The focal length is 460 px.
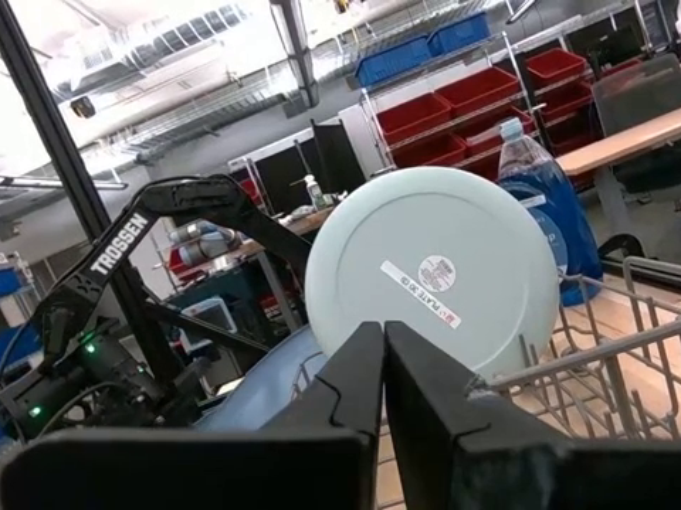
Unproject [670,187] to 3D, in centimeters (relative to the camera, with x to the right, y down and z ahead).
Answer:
(163.3, -33.4, 228.9)

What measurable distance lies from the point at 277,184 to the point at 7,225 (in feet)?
10.26

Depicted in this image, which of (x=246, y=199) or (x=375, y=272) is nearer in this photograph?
(x=375, y=272)

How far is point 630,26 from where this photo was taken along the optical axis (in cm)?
351.9

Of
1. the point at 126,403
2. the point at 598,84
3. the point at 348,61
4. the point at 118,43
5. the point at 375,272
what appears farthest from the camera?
the point at 348,61

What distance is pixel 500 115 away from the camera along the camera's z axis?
11.625ft

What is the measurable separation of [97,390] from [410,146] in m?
3.33

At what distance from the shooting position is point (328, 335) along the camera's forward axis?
1.292 feet

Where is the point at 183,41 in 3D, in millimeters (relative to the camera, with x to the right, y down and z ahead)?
(-1215, -1657, 3541)

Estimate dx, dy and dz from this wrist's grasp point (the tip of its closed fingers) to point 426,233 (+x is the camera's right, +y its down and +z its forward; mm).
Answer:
(65, -38, 289)

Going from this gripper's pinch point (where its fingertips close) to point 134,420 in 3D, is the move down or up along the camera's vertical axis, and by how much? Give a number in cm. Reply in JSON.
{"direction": "down", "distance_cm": 17.1}

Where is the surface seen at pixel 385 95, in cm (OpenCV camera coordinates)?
(36.0, -128.4, 371.5)

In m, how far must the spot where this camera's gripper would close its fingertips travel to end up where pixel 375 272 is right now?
0.29

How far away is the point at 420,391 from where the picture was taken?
7.3cm

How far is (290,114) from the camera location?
16.084 ft

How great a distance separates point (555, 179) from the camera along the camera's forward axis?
0.65 metres

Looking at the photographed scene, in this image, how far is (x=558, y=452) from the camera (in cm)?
3.7

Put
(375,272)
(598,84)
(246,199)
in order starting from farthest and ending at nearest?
1. (598,84)
2. (246,199)
3. (375,272)

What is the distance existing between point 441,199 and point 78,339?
455 mm

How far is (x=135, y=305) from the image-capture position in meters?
0.80

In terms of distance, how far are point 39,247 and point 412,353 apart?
5.66m

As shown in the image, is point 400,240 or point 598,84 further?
point 598,84

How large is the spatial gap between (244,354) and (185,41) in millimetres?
3458

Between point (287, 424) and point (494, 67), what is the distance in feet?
12.96

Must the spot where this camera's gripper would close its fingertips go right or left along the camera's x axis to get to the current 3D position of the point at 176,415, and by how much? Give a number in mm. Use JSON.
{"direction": "left", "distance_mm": 216}

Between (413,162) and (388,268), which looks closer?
(388,268)

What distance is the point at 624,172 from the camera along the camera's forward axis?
235.1 cm
